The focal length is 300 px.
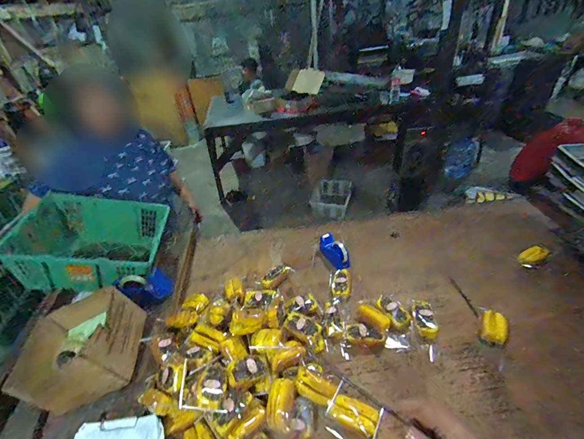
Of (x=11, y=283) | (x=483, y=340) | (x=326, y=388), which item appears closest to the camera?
(x=326, y=388)

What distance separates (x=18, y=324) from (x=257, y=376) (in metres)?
0.864

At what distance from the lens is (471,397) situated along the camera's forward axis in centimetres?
80.9

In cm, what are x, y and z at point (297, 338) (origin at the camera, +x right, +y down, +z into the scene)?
(1.6, 37.3, 93.3)

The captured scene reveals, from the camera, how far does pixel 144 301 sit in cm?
105.6

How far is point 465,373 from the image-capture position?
0.868 m

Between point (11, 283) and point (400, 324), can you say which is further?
point (11, 283)

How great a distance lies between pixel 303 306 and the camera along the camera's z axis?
1.052 metres

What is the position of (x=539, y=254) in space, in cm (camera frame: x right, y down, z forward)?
(86.0, 12.1, 103.9)

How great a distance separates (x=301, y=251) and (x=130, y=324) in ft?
2.259

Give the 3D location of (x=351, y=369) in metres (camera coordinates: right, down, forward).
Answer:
(0.184, 0.460, 0.914)

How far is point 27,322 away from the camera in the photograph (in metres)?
1.029

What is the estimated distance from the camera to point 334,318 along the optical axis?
3.320ft

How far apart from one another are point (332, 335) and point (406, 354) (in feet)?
0.757

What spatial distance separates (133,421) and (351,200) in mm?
1058

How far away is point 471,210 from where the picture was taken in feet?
3.526

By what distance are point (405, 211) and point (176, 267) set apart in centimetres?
95.9

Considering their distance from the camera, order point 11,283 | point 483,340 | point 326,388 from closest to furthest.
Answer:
1. point 326,388
2. point 483,340
3. point 11,283

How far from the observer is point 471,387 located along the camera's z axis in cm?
83.4

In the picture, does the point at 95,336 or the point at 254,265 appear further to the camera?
the point at 254,265

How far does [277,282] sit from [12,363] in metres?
0.858

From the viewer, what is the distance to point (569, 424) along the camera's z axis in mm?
749
